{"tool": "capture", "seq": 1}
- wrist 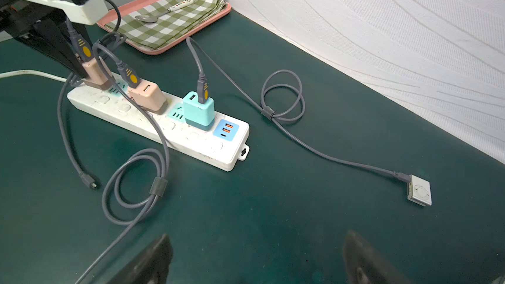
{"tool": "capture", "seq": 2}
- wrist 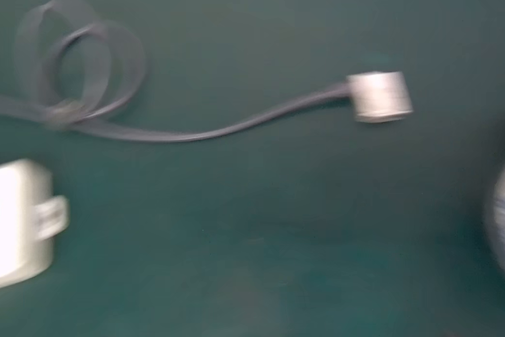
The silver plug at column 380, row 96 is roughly 5.5 cm across.
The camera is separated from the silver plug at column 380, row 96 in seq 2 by 29.7 cm.
